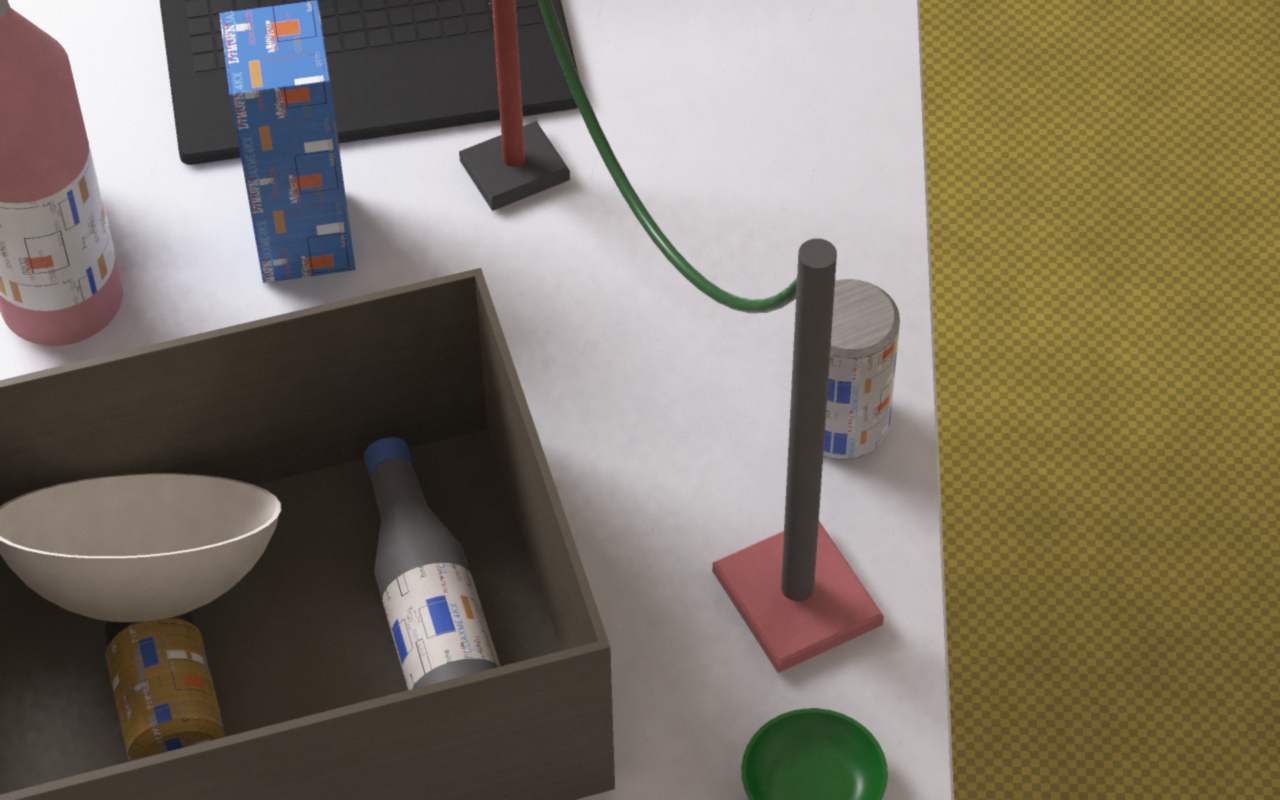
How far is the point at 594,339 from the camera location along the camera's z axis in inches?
83.41

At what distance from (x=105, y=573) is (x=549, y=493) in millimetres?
273

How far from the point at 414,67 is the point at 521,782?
635 mm

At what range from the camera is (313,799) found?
1806 millimetres

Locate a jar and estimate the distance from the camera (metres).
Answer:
(162, 685), 1.877 metres

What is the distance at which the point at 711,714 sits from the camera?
6.351 ft

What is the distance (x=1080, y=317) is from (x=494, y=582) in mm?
1146

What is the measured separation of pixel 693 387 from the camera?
209.3 cm

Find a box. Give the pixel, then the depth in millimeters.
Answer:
[288,140], 2036 millimeters

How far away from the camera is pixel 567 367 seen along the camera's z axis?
210.4 centimetres

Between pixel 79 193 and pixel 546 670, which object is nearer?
pixel 546 670

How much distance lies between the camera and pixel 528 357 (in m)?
2.110

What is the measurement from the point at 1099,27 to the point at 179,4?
1254 millimetres

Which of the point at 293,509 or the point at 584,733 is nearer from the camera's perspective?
the point at 584,733

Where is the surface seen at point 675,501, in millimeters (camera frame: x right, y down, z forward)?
(24, 69, 2035)

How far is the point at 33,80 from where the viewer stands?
1.931m

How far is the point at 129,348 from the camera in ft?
6.948

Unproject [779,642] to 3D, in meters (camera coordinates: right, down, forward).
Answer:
(0.090, 0.157, 1.950)

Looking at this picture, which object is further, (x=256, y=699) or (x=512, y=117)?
(x=512, y=117)
